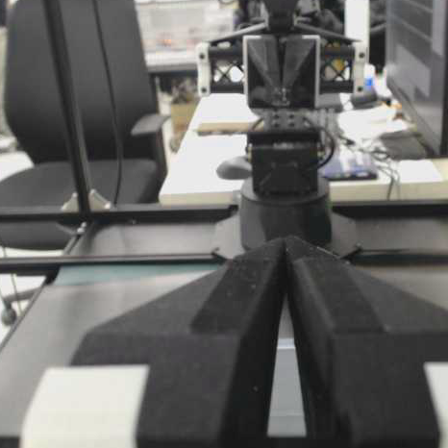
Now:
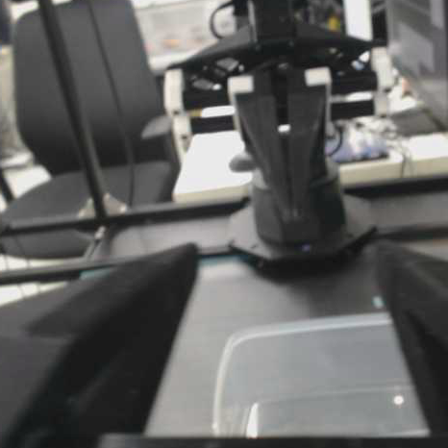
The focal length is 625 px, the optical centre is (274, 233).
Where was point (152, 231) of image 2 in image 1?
[135, 231]
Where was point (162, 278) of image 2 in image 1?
on the gripper
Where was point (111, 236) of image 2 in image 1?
[92, 233]
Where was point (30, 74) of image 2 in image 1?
[23, 59]
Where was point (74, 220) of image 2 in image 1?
[57, 213]
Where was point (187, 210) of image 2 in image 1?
[173, 213]
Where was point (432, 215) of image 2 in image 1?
[416, 241]
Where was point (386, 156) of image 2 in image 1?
[375, 176]
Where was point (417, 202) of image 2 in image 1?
[403, 226]
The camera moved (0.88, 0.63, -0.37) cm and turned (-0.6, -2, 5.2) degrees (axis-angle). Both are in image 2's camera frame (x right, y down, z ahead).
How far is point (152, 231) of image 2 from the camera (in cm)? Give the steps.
Same point in image 1: (135, 231)
Lens distortion: small
With the camera's turn undone = (135, 231) rotated by (0.6, 2, -5.2) degrees = (158, 236)
Shift in x = 158 - 152 = 6 px, too small to triangulate
Estimated depth ≈ 88.2 cm
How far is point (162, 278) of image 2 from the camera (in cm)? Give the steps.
Same point in image 1: it moves with the camera, so can't triangulate
Estimated depth ≈ 12.4 cm
